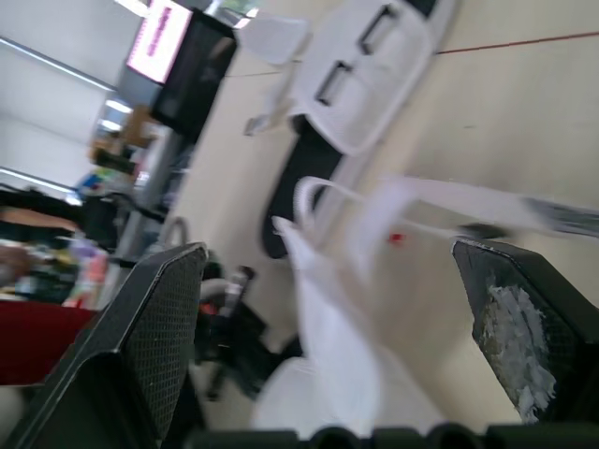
Query: what depth is the spot at (x=380, y=92) at
(in cm)
Result: 24.5
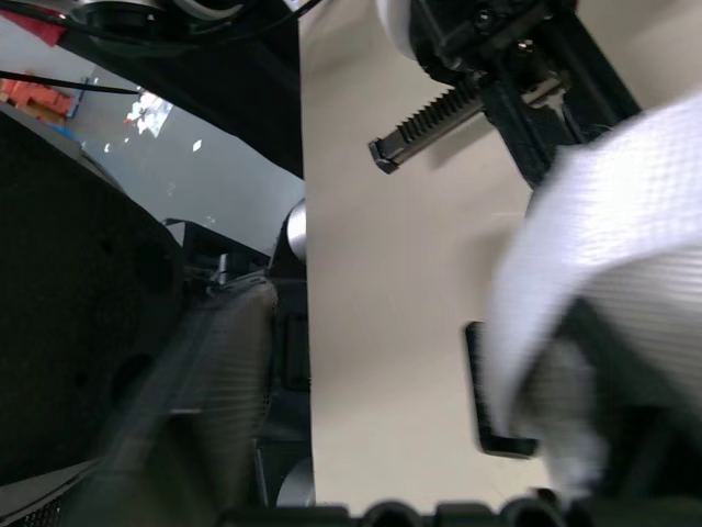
Query: what depth is the spot at (x=465, y=71) at
(in cm)
Result: 13.1
